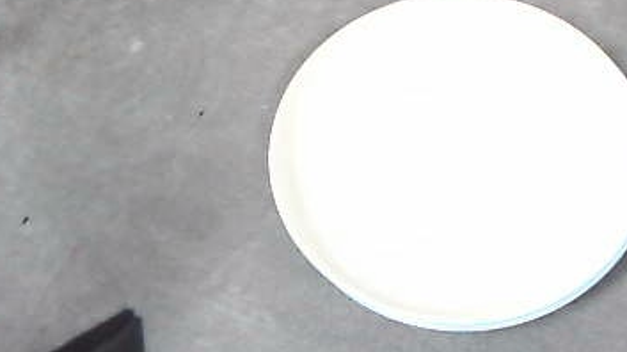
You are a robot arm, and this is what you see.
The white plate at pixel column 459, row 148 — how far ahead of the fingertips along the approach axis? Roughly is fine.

Around 0.32 m forward.

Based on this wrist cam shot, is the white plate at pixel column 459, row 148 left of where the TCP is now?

No.

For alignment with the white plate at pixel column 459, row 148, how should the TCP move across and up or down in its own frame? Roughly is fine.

It's 0.04 m right and 0.10 m down.

